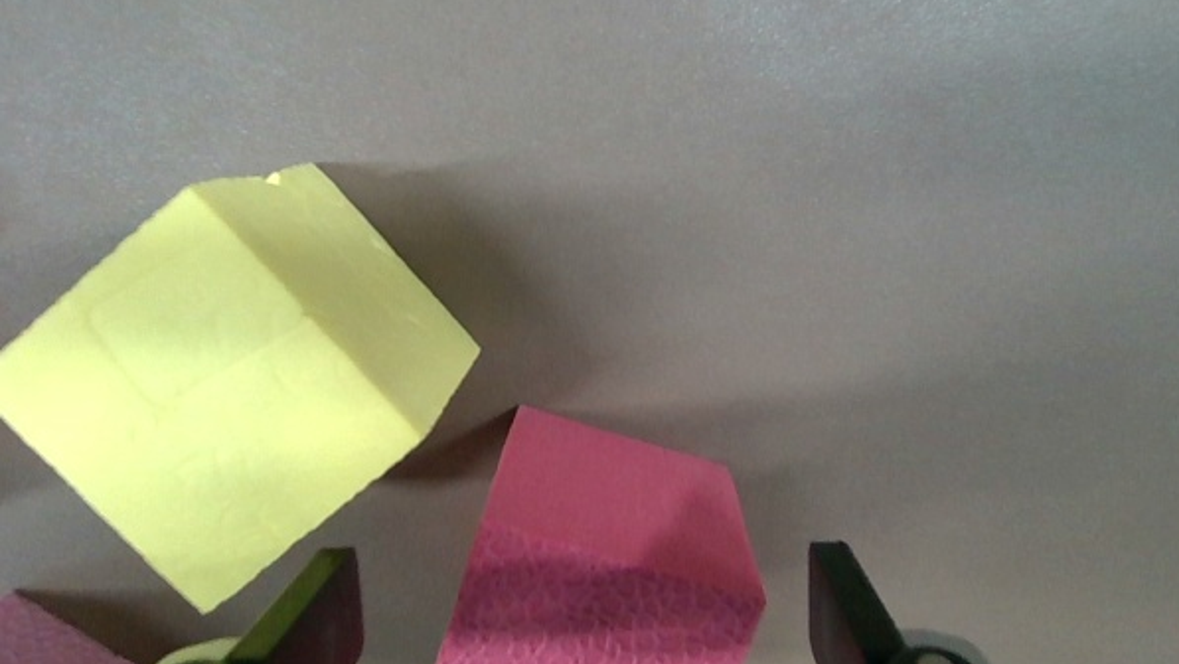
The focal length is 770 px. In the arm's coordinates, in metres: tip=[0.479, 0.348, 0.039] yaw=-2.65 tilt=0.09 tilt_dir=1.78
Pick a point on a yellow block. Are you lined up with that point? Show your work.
Yellow block: pixel (243, 366)
Going straight down, the gripper lands at: (585, 554)
Gap right in the picture ≈ -0.061 m
Gap up in the picture ≈ 0.047 m
Picture right, in the arm's axes = (cos(yaw), sin(yaw)) = (cos(-2.65), sin(-2.65)) = (-0.882, -0.472)
Picture up, in the arm's axes = (-sin(yaw), cos(yaw)) = (0.472, -0.882)
Move = gap right × picture right + gap up × picture up = -0.061 × (-0.882, -0.472) + 0.047 × (0.472, -0.882) = (0.076, -0.013) m
Target = tip + move = (0.479, 0.348) + (0.076, -0.013) = (0.555, 0.335) m
Distance to move = √(0.076² + (-0.013)²) = 0.077 m
Lined up (within 0.02 m)? 0.077 ≥ 0.02, so no
